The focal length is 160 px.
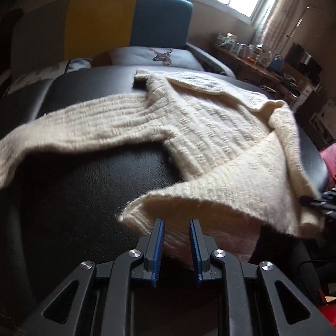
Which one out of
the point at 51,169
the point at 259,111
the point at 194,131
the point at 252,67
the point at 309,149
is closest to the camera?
the point at 51,169

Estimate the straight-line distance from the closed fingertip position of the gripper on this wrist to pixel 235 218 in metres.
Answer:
0.06

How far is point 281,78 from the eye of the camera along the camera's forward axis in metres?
1.15

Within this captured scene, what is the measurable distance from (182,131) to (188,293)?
0.728 feet

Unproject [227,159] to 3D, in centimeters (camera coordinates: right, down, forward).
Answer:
(8.9, -1.3, 22.9)

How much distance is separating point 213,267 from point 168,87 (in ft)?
0.96

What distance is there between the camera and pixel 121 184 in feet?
0.61

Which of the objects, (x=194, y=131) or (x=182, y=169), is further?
(x=194, y=131)

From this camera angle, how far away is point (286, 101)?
134.3 cm

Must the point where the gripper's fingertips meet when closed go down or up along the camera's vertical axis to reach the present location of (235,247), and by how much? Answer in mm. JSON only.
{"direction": "down", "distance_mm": 36}

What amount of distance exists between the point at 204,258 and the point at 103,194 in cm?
14.2

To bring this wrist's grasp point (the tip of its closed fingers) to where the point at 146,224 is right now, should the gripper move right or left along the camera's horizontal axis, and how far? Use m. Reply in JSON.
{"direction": "left", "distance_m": 0.024}

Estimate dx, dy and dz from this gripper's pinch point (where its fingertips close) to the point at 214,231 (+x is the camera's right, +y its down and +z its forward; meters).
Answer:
(0.036, 0.014, 0.004)

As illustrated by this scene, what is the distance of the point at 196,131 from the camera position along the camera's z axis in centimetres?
25.0

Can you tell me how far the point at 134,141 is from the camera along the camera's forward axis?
0.21m

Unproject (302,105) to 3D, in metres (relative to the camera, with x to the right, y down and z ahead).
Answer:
(2.028, -1.011, 1.633)

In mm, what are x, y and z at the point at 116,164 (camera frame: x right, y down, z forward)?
(-67, -5, 198)

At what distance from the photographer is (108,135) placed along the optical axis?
0.20 m

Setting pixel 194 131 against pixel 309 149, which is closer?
pixel 194 131

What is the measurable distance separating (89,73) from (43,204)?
356 millimetres

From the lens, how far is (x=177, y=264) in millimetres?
150

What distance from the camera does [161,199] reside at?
4.89 inches

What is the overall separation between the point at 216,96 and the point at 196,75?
9.6 centimetres

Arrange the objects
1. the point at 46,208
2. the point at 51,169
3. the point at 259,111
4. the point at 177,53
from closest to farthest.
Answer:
the point at 46,208, the point at 51,169, the point at 259,111, the point at 177,53

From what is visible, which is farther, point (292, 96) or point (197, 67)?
point (292, 96)

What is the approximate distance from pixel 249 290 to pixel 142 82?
39.1 centimetres

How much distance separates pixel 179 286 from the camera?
137 mm
